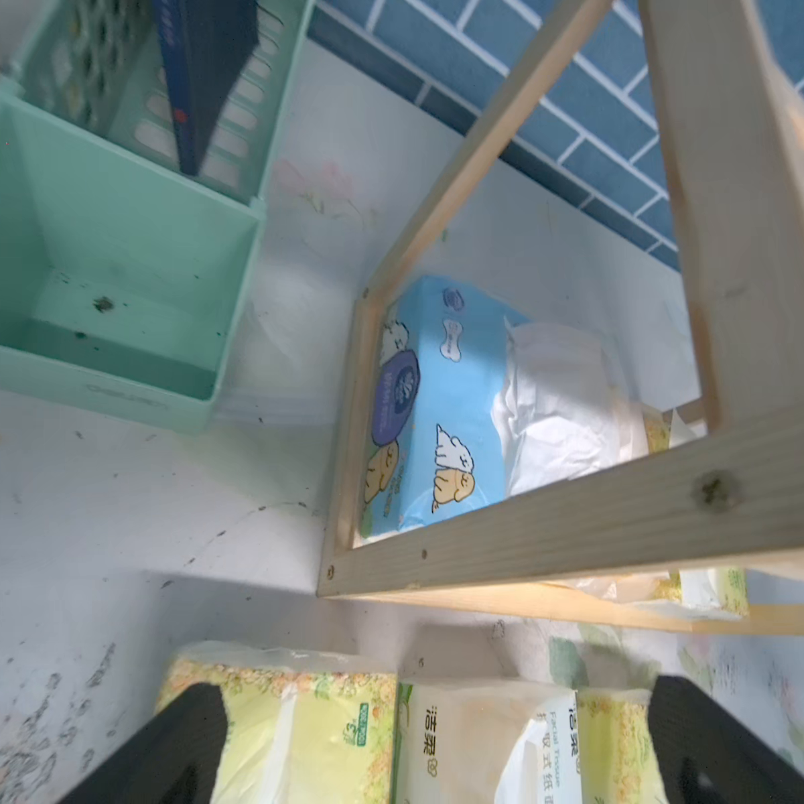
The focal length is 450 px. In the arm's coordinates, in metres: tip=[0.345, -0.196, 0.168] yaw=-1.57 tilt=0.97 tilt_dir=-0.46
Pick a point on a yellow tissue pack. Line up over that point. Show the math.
Yellow tissue pack: at (310, 707)
Spot straight below the gripper: (282, 651)
Error right in the picture ≈ 0.013 m
Error up in the picture ≈ -0.020 m
Picture right, in the arm's axes = (cos(yaw), sin(yaw)) = (cos(-1.57), sin(-1.57)) = (0.001, -1.000)
Picture up, in the arm's axes = (-sin(yaw), cos(yaw)) = (1.000, 0.001)
Move = error right * picture right + error up * picture up = 0.013 * (0.001, -1.000) + (-0.020) * (1.000, 0.001) = (-0.020, -0.013) m
New position = tip + move = (0.345, -0.196) + (-0.020, -0.013) = (0.325, -0.209) m
Distance to move = sqrt((-0.020)^2 + (-0.013)^2) = 0.024 m
Already lined up (within 0.02 m)? 0.024 >= 0.02, so no
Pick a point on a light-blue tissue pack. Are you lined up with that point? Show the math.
Light-blue tissue pack: at (435, 456)
Spot straight below the gripper: (282, 651)
Error right in the picture ≈ 0.050 m
Error up in the picture ≈ 0.077 m
Picture right, in the arm's axes = (cos(yaw), sin(yaw)) = (cos(-1.57), sin(-1.57)) = (0.001, -1.000)
Picture up, in the arm's axes = (-sin(yaw), cos(yaw)) = (1.000, 0.001)
Move = error right * picture right + error up * picture up = 0.050 * (0.001, -1.000) + 0.077 * (1.000, 0.001) = (0.077, -0.050) m
New position = tip + move = (0.345, -0.196) + (0.077, -0.050) = (0.422, -0.246) m
Distance to move = sqrt(0.077^2 + (-0.050)^2) = 0.092 m
Lined up (within 0.02 m)? 0.092 >= 0.02, so no
